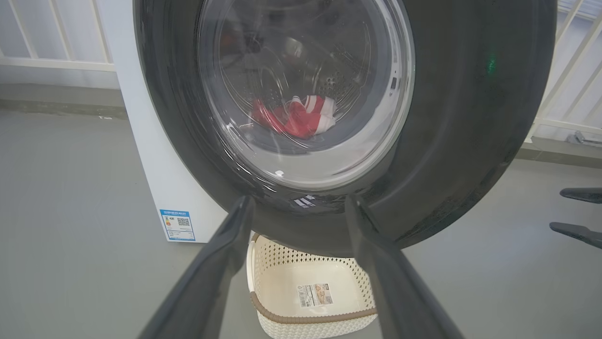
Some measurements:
Operator: Say the depth of point (x=62, y=274).
Robot: 52 centimetres.
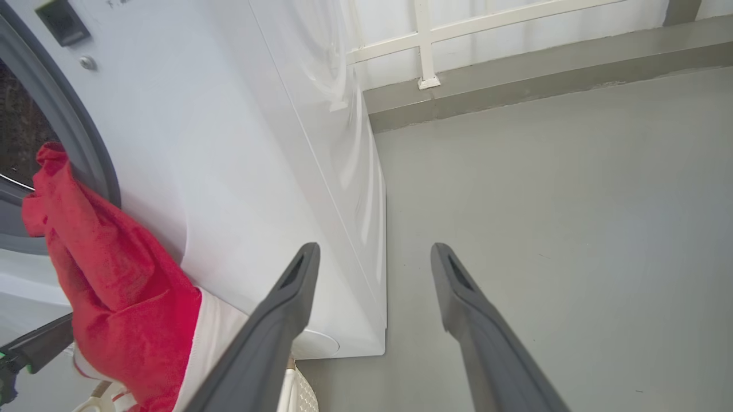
Operator: Say the depth of point (x=498, y=331).
Robot: 7 centimetres.
